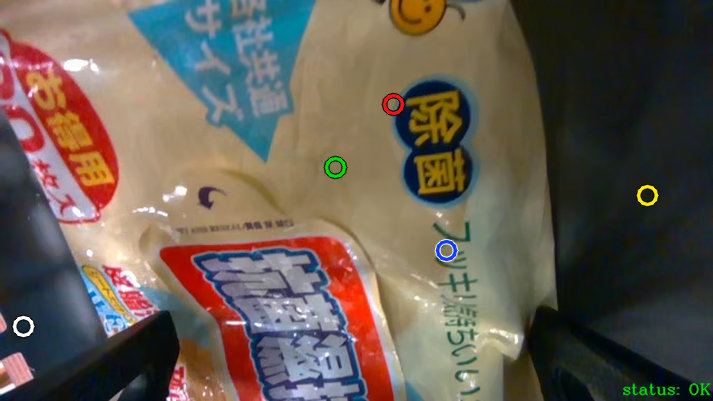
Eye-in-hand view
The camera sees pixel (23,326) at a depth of 5.4 inches.
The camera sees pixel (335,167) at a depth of 2.9 inches.
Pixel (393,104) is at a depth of 2.7 inches.
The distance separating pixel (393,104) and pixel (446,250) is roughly 1.2 inches.
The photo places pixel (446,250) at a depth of 2.9 inches.
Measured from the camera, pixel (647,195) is 3.1 inches away.
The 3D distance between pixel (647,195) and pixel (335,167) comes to 2.7 inches.
